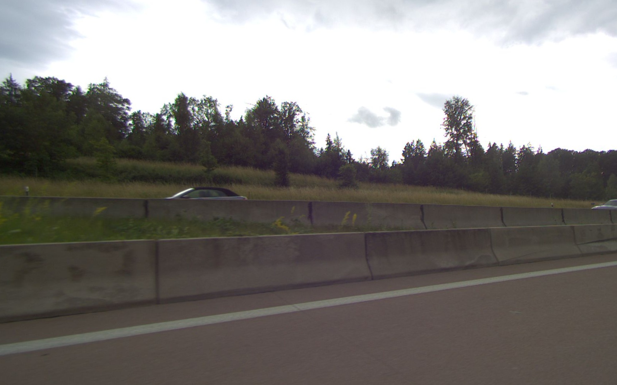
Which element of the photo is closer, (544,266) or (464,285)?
(464,285)

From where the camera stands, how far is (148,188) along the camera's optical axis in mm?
29223

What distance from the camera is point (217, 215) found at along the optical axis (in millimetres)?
8060

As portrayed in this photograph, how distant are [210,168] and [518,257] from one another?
1245 inches

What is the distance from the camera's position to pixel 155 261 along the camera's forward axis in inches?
211

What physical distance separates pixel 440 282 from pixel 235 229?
385cm

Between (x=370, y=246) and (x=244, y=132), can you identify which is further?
(x=244, y=132)

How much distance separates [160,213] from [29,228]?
2.18 m

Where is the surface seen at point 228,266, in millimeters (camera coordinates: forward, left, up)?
(5824, 1186, -1076)

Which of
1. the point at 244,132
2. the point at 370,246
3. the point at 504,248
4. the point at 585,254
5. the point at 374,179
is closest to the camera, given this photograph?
the point at 370,246

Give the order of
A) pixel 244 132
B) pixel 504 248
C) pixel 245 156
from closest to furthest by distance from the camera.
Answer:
pixel 504 248
pixel 245 156
pixel 244 132

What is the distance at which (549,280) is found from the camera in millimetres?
6497

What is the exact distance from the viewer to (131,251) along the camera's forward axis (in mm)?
5329

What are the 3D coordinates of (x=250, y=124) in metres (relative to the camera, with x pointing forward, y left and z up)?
(55.40, 8.20, 9.36)

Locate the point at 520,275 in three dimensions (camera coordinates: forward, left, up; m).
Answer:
(6.97, -4.03, -1.52)

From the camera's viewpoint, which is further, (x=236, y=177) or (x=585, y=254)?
(x=236, y=177)

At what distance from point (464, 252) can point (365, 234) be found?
2.61 m

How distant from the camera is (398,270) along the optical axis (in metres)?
7.05

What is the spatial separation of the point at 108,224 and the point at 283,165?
33457mm

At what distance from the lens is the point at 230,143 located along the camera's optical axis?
50565 millimetres

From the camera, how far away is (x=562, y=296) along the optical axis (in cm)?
551

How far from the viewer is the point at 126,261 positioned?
5258mm

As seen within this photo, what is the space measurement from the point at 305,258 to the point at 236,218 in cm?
234
